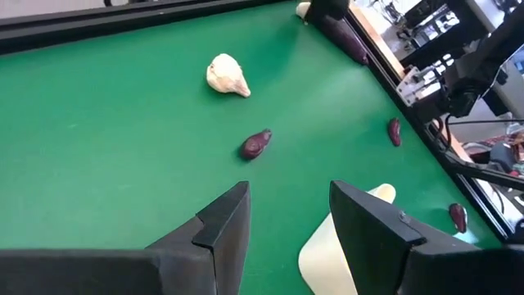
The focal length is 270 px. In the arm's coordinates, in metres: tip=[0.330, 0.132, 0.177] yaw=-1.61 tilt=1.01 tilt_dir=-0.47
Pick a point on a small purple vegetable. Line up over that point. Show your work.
Small purple vegetable: pixel (255, 143)
Where the gripper would land: (167, 254)
Gap right in the image ≈ 0.072 m
Gap up in the image ≈ 0.126 m
Image right, in the arm's axes = (cos(yaw), sin(yaw)) = (cos(-1.61), sin(-1.61)) = (-0.039, -0.999)
Image up, in the arm's axes = (-sin(yaw), cos(yaw)) = (0.999, -0.039)
Move = gap right × image right + gap up × image up = 0.072 × (-0.039, -0.999) + 0.126 × (0.999, -0.039) = (0.123, -0.077) m
Goal = tip + move = (0.330, 0.132) + (0.123, -0.077) = (0.453, 0.055) m
Length of the move = √(0.123² + (-0.077)²) = 0.145 m
Lined up before moving (within 0.02 m)? 0.145 ≥ 0.02, so no
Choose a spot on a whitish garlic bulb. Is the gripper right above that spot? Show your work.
Whitish garlic bulb: pixel (226, 80)
Where the gripper would land: (167, 254)
Gap right in the image ≈ 0.024 m
Gap up in the image ≈ 0.195 m
Image right, in the arm's axes = (cos(yaw), sin(yaw)) = (cos(-1.61), sin(-1.61)) = (-0.039, -0.999)
Image up, in the arm's axes = (-sin(yaw), cos(yaw)) = (0.999, -0.039)
Move = gap right × image right + gap up × image up = 0.024 × (-0.039, -0.999) + 0.195 × (0.999, -0.039) = (0.194, -0.032) m
Goal = tip + move = (0.330, 0.132) + (0.194, -0.032) = (0.524, 0.100) m
Length of the move = √(0.194² + (-0.032)²) = 0.197 m
Lined up (within 0.02 m)? 0.197 ≥ 0.02, so no
